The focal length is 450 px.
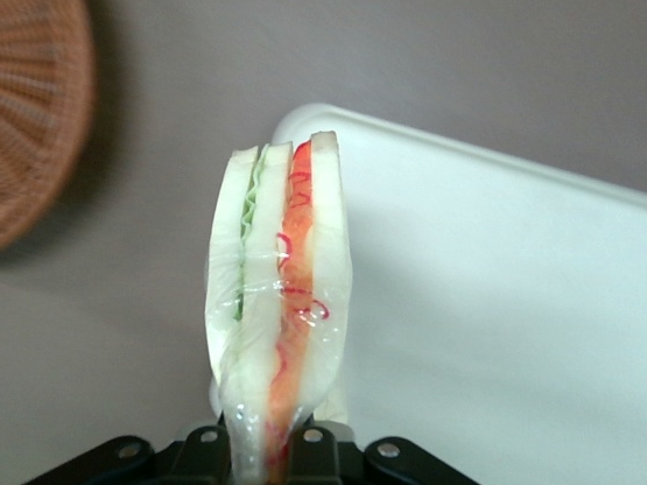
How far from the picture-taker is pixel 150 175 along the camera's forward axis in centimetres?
34.8

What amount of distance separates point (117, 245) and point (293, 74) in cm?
19.3

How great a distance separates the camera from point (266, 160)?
0.623 feet

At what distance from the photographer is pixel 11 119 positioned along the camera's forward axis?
33.6 centimetres

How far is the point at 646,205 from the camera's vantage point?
1.037ft

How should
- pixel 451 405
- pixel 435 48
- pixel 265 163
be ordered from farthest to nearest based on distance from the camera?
pixel 451 405, pixel 435 48, pixel 265 163

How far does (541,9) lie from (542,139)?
0.08 meters

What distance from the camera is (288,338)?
13.7 centimetres

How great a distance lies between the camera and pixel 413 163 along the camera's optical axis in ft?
1.07

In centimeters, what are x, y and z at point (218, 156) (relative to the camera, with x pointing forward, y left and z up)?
(34.2, 8.0, 6.5)

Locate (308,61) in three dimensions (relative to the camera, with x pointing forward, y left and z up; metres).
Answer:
(0.327, 0.011, 0.130)

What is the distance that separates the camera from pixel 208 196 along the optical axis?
347 millimetres

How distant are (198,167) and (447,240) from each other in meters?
0.19

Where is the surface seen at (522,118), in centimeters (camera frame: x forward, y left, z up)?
(31.9, -13.8, 8.6)

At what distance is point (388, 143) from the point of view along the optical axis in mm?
327

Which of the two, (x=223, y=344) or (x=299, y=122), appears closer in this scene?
(x=223, y=344)

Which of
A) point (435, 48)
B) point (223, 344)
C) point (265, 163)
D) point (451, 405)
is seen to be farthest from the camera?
point (451, 405)

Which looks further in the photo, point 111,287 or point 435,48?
point 111,287

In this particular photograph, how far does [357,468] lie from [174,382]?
0.998 feet

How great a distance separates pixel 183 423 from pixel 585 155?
375 millimetres

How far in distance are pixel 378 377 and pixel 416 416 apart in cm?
4.4

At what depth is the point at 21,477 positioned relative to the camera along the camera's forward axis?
40.4 centimetres

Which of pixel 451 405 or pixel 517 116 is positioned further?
pixel 451 405
